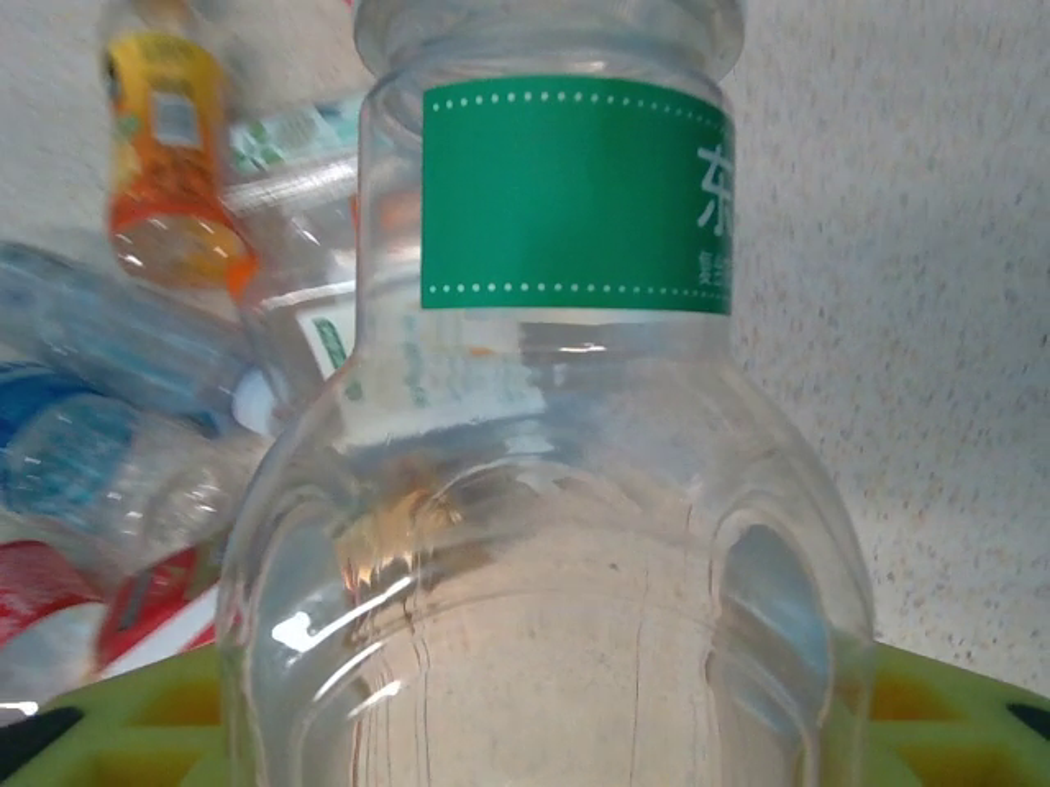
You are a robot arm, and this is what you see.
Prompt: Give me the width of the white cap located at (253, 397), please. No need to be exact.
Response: About 2 cm.

